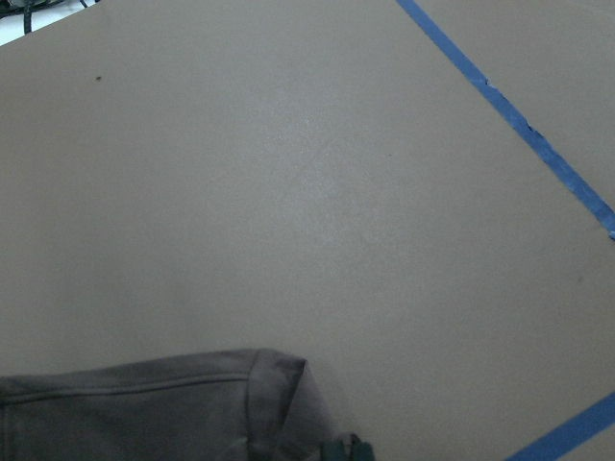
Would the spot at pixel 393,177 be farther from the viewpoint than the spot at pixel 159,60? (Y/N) N
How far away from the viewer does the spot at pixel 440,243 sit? 23.6 cm
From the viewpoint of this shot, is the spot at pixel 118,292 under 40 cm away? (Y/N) Y
